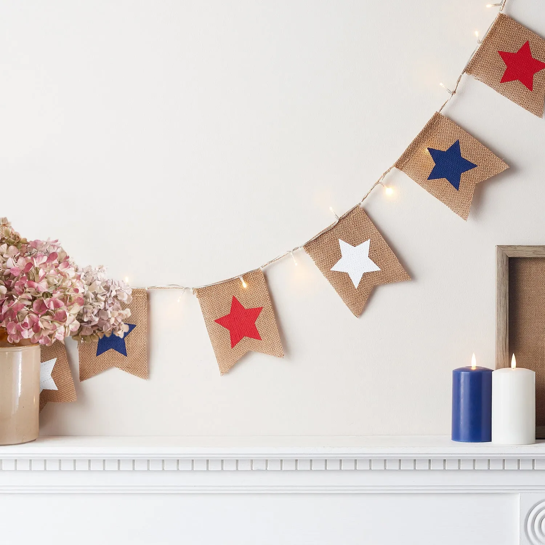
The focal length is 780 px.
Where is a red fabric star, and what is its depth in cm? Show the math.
Pixel: (240, 322)
Edge pixels: (234, 295), (243, 337)
Apparent size = sqrt((243 - 234)^2 + (337 - 295)^2) = 43 px
Actual size ≈ 8.8 cm
Depth = focal length * actual size / apparent size = 780 * 8.8 / 43 = 159.6 cm
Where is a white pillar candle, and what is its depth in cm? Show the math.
Pixel: (514, 406)
Edge pixels: (513, 355), (514, 444)
Apparent size = sqrt((514 - 513)^2 + (444 - 355)^2) = 89 px
Actual size ≈ 17.3 cm
Depth = focal length * actual size / apparent size = 780 * 17.3 / 89 = 151.6 cm
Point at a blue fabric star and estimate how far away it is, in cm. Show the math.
Pixel: (449, 164)
Edge pixels: (428, 150), (465, 172)
Apparent size = sqrt((465 - 428)^2 + (172 - 150)^2) = 43 px
Actual size ≈ 8.7 cm
Depth = focal length * actual size / apparent size = 780 * 8.7 / 43 = 157.8 cm
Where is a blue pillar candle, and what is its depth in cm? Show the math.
Pixel: (472, 403)
Edge pixels: (471, 441), (473, 354)
Apparent size = sqrt((473 - 471)^2 + (441 - 354)^2) = 87 px
Actual size ≈ 17.2 cm
Depth = focal length * actual size / apparent size = 780 * 17.2 / 87 = 154.2 cm
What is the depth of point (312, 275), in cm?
161.3
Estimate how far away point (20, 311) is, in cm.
142.7
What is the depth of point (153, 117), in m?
1.62
